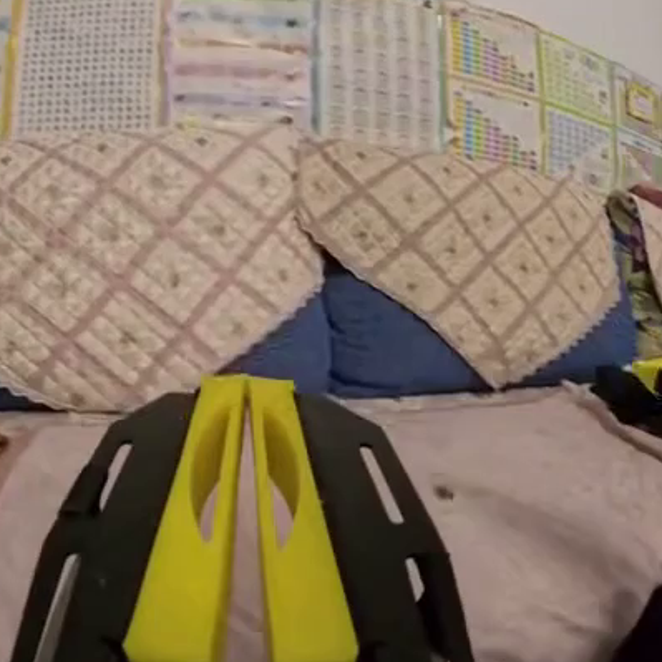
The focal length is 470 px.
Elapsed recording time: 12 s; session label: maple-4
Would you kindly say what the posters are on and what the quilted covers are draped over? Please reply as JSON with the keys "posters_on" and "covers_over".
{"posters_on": "wall", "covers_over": "blue cushions"}

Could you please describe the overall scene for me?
A yellow and black gripper points towards a seat covered with a pale pink cloth. Behind it are blue cushions with quilted, diamond-patterned covers, and the wall above is lined with colourful charts and posters.

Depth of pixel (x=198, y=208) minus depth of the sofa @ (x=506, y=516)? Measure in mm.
330mm

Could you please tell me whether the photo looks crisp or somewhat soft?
Somewhat soft

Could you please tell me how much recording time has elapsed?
12 s

